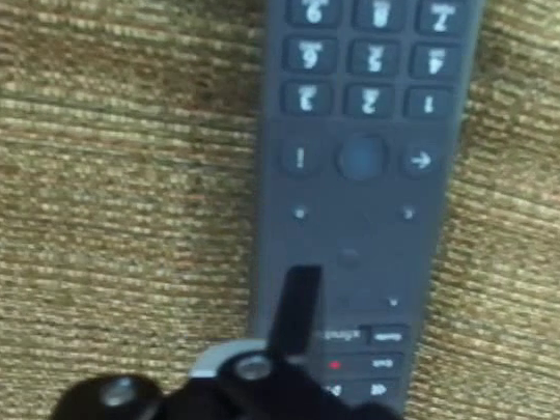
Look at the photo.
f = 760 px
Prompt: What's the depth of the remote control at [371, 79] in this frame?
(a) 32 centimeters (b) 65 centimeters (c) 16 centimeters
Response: c

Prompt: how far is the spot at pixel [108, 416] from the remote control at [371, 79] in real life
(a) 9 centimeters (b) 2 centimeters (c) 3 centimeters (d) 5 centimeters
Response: a

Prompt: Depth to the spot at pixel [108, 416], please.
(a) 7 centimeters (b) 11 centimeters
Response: b

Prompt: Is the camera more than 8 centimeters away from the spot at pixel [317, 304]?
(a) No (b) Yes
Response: b

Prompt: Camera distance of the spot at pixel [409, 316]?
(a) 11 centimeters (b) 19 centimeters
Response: b

